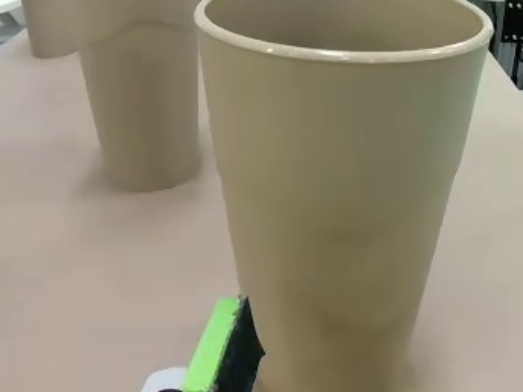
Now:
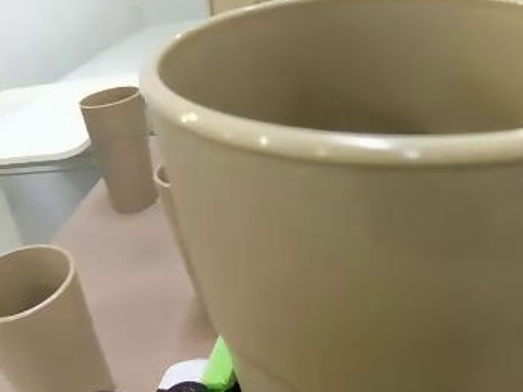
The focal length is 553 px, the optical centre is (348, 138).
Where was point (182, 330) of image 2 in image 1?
[82, 183]
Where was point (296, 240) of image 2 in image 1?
moved
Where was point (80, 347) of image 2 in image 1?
out of view
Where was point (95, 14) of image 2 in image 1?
out of view
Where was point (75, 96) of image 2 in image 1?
out of view
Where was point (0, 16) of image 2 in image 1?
out of view
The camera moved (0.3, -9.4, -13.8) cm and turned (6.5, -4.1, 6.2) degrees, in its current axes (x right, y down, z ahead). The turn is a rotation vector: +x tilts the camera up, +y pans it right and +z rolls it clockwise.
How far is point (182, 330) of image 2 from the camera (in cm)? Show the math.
Same point in image 1: (82, 183)
Lens distortion: too large to triangulate
Estimated depth ≈ 49.7 cm
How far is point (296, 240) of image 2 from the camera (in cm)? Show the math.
Same point in image 1: it moved, so can't triangulate
Estimated depth ≈ 6.2 cm
